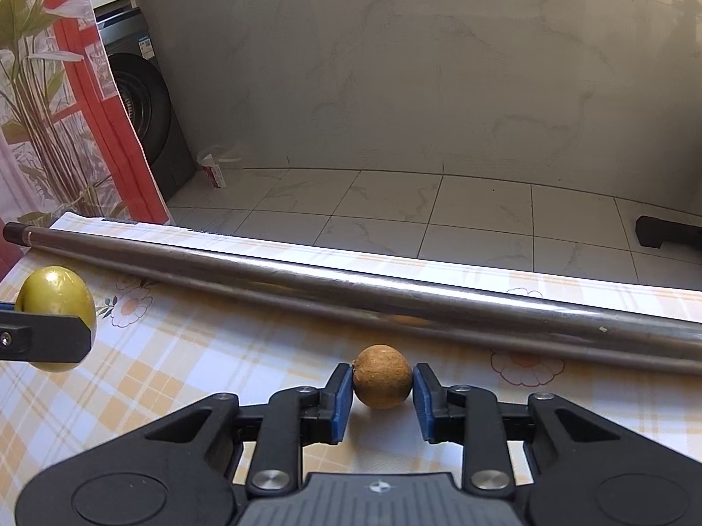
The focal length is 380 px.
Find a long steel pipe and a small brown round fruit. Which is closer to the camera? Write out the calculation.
Long steel pipe: at (567, 330), depth: about 16.0 cm
Small brown round fruit: at (381, 371), depth: about 13.5 cm
Depths: 13.5 < 16.0
Closer: small brown round fruit
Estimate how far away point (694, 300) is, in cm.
18.8
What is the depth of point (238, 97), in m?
1.203
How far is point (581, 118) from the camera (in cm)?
91.6
